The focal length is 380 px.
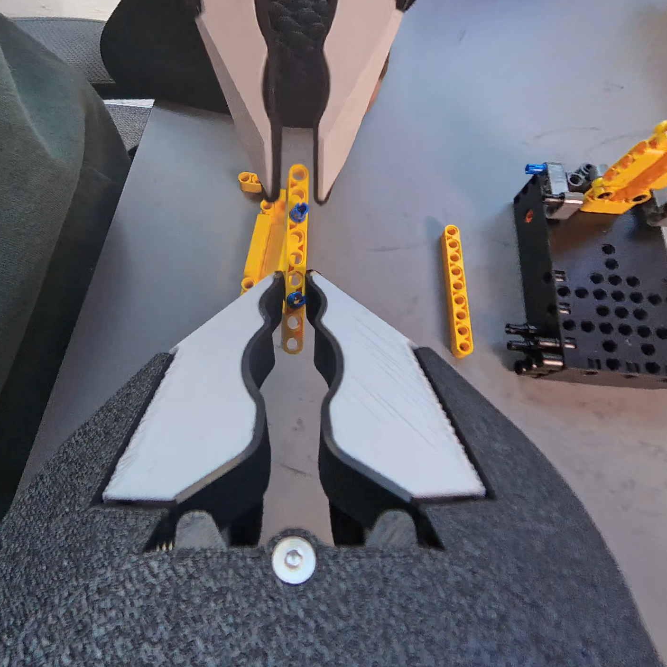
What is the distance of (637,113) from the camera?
0.838 ft

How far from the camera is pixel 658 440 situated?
19.2 centimetres

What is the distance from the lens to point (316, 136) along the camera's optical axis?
13.3 centimetres

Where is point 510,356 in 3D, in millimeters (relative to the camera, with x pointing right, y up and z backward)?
(86, -10, -199)

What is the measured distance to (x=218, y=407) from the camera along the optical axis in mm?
79

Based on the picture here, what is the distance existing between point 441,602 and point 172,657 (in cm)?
3.3

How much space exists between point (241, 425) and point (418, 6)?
1.098 feet

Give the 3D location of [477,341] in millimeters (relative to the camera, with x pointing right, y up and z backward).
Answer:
(71, -3, -200)

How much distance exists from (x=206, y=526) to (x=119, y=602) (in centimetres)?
1.4

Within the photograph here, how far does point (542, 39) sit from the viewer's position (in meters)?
0.272

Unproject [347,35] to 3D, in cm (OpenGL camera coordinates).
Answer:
(0.4, 9.7, -11.9)

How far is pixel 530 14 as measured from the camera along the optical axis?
27.9 centimetres

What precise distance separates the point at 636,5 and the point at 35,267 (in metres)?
0.432

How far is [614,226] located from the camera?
197mm

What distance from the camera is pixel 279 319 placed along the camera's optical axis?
0.124 m

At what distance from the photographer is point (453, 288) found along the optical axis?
0.651ft
